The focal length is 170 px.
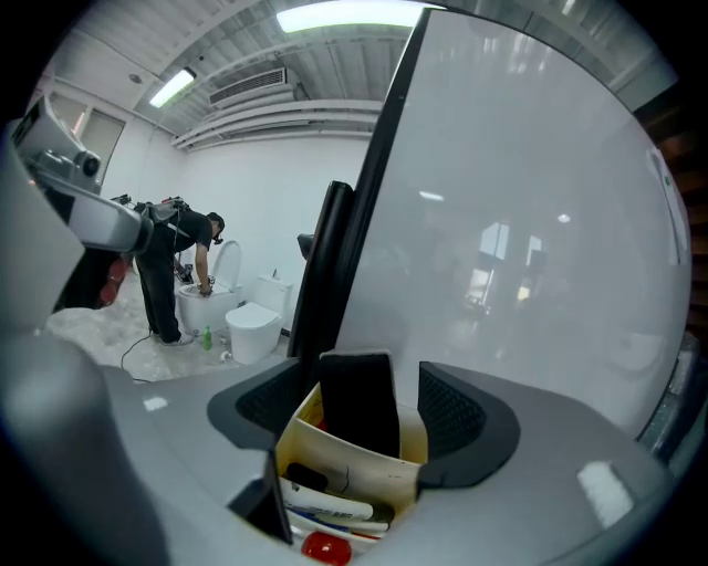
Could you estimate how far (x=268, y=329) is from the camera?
137.6cm

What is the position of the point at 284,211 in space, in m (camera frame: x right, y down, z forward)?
(-0.898, -0.869, 1.932)

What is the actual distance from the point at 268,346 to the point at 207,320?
70.0cm

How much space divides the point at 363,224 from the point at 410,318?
82 millimetres

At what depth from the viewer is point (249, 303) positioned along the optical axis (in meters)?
1.55

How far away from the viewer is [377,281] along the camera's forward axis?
5.06 inches

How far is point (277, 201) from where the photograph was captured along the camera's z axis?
1939 millimetres

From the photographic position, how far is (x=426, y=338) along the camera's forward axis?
0.12 m

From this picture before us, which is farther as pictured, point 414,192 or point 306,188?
point 306,188

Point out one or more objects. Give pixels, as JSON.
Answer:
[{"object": "whiteboard", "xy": [531, 221]}, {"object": "black eraser", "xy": [356, 400]}]

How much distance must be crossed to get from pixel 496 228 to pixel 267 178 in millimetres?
2646

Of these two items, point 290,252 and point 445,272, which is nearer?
point 445,272

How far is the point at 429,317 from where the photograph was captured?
121mm

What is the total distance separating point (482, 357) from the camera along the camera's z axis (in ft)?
0.36

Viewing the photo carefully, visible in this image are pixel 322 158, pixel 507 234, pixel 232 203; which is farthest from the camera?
pixel 232 203

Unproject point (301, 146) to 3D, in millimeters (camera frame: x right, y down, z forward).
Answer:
(-721, -1776, 1806)

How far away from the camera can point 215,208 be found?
214.1 cm

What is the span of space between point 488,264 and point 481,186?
64 millimetres
